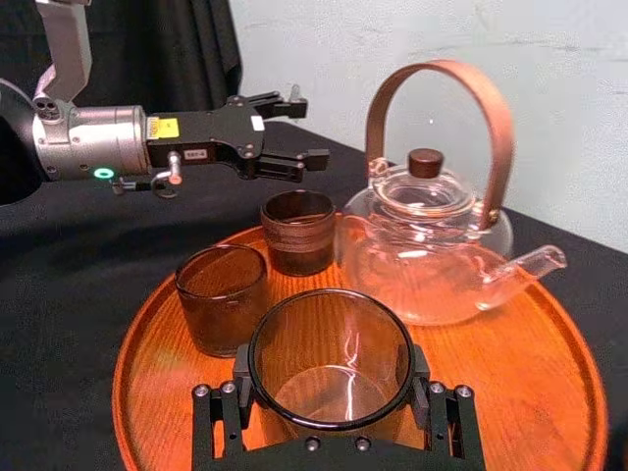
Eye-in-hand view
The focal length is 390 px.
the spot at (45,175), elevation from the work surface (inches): 4.7
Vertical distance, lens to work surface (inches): 8.9
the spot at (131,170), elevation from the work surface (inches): 4.5
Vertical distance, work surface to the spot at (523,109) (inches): 4.5
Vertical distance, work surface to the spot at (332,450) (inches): 4.8
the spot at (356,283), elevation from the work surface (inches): 1.3
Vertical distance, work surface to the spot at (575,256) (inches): 0.0
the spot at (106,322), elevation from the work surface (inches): 0.0
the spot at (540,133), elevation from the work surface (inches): 3.6
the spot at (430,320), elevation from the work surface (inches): 0.7
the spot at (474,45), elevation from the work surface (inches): 6.8
